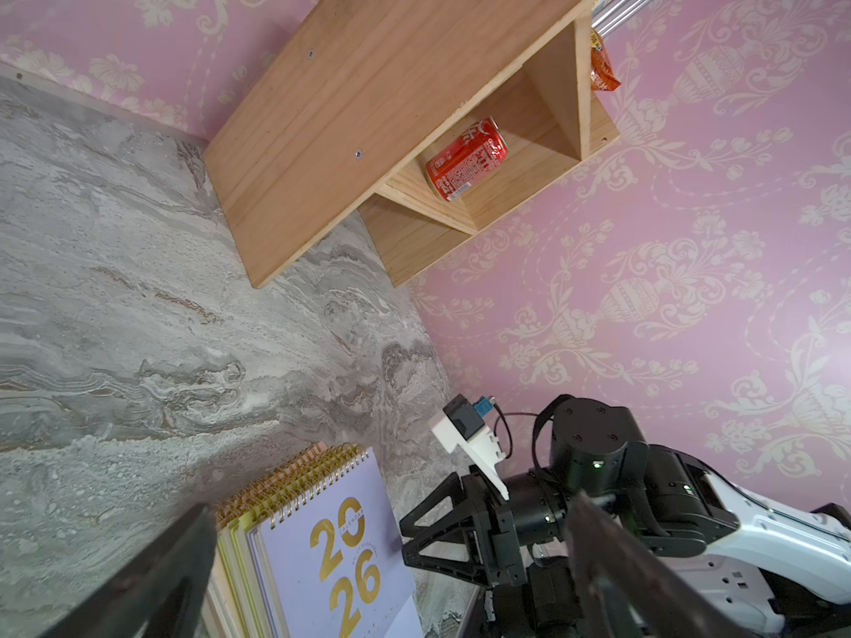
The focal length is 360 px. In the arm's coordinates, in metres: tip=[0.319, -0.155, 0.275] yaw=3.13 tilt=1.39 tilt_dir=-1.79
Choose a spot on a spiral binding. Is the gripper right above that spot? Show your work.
Spiral binding: pixel (359, 455)
Where the gripper would land: (52, 632)
Offset right in the picture ≈ 0.157 m
Offset up in the picture ≈ 0.136 m
Picture right, in the arm's axes = (cos(yaw), sin(yaw)) = (cos(3.13), sin(3.13)) = (-1.000, 0.012)
Picture up, in the arm's axes = (-sin(yaw), cos(yaw)) = (-0.012, -1.000)
Move = offset right * picture right + offset up * picture up = 0.157 * (-1.000, 0.012) + 0.136 * (-0.012, -1.000) = (-0.159, -0.134) m
New position = tip + move = (0.319, -0.155) + (-0.159, -0.134) = (0.160, -0.289) m
Distance to move = sqrt((-0.159)^2 + (-0.134)^2) = 0.208 m
Lined up (within 0.02 m)? 0.208 >= 0.02, so no
